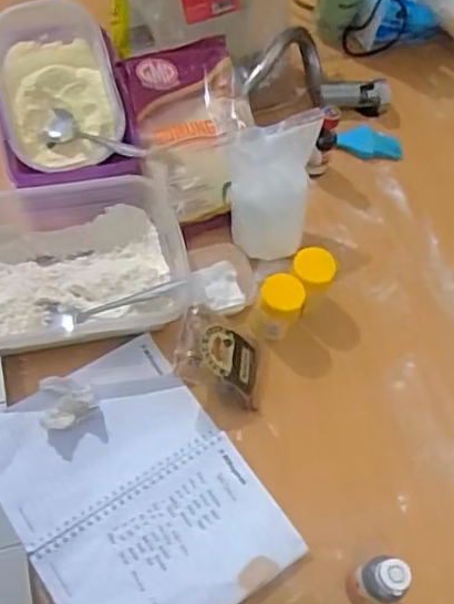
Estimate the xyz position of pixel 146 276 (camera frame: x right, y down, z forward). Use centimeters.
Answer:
(-8.4, -2.7, 70.7)

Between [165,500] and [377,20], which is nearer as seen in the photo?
[165,500]

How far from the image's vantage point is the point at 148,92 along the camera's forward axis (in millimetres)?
758

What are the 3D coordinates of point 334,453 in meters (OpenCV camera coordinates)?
(0.104, 0.147, 0.667)

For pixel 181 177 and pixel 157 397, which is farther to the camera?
pixel 181 177

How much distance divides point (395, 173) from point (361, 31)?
24.1 cm

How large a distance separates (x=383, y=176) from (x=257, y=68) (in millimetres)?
203

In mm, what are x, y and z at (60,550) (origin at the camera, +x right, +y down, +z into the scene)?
(-145, 217, 577)

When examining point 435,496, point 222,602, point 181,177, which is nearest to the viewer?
point 222,602

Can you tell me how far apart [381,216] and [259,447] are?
1.099ft

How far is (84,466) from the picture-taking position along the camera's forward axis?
62.0 centimetres

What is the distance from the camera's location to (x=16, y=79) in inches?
31.61

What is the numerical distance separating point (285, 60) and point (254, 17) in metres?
0.07

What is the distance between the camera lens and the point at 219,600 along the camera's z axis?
57.4 cm

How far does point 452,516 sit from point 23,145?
0.59 meters

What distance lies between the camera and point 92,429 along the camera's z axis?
25.01 inches

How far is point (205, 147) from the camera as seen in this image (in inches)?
29.57

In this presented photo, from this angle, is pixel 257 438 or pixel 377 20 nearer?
pixel 257 438

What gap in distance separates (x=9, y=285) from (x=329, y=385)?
347mm

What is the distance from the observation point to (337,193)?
2.726ft

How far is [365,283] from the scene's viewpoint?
77.2 cm

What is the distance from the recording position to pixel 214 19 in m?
0.82

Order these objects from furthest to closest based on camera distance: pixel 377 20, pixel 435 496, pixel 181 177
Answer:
pixel 377 20 → pixel 181 177 → pixel 435 496
